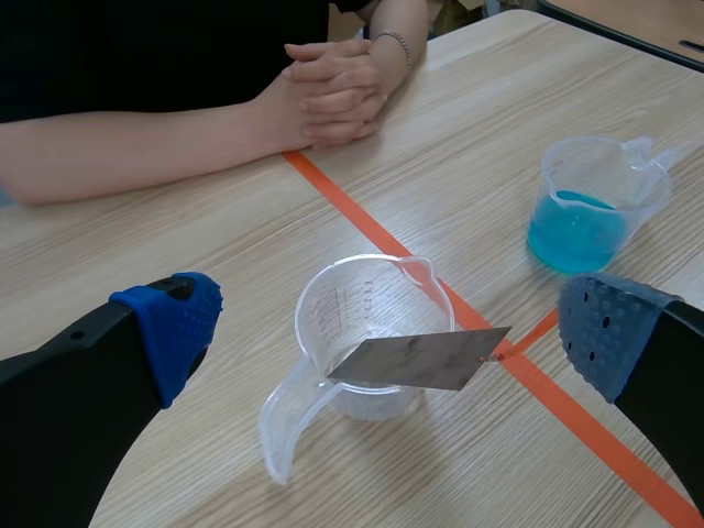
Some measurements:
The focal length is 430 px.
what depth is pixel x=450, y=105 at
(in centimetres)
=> 55.0 cm
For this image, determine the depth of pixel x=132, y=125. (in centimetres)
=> 43.8 cm
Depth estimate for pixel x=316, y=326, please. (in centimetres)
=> 28.8 cm
